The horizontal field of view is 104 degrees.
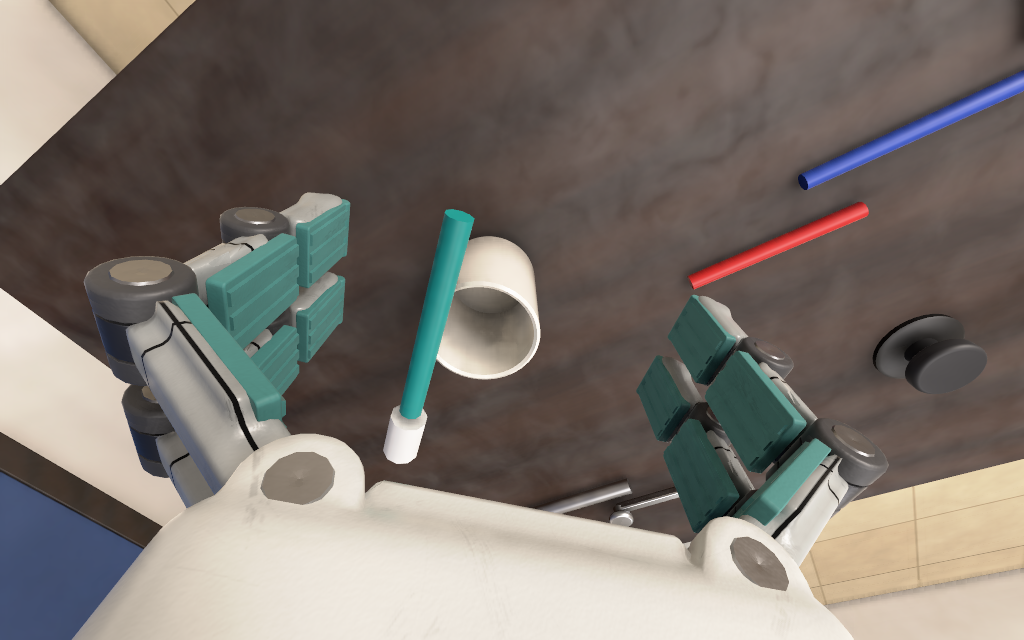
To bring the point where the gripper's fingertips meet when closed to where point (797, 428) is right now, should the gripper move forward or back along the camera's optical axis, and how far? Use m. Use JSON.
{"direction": "back", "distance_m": 0.056}

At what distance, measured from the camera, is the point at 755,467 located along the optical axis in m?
0.10

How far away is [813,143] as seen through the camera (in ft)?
0.89

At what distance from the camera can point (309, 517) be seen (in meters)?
0.04

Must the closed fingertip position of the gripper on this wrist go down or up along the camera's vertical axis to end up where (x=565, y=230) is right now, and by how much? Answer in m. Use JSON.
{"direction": "up", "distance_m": 0.064}

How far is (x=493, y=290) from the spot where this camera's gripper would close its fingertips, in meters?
0.18

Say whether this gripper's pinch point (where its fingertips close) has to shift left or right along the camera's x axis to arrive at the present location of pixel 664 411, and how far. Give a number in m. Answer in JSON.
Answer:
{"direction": "right", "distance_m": 0.054}

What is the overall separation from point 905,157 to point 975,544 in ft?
9.10

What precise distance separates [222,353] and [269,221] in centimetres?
5.0

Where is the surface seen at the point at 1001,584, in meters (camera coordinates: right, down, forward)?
(2.421, 1.308, 1.984)

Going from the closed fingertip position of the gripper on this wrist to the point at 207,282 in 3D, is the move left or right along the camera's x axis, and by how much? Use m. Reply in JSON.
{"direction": "left", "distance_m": 0.058}

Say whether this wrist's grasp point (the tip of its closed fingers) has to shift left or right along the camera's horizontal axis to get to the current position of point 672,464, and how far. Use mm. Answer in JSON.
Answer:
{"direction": "right", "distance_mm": 53}

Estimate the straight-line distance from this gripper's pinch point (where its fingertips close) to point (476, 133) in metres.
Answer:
0.18

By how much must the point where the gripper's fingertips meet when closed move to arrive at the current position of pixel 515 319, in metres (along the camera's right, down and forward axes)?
(0.003, 0.004, 0.172)

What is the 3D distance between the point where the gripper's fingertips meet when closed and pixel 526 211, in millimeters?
171

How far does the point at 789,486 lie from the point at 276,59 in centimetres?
33.3

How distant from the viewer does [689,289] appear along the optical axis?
0.33 meters

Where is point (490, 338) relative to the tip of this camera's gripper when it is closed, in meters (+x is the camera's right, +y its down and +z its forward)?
(-0.017, 0.019, 0.163)

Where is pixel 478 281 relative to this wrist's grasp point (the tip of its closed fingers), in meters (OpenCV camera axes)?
(-0.020, -0.018, 0.090)

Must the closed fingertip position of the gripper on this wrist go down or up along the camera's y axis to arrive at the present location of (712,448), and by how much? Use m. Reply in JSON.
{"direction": "down", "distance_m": 0.043}
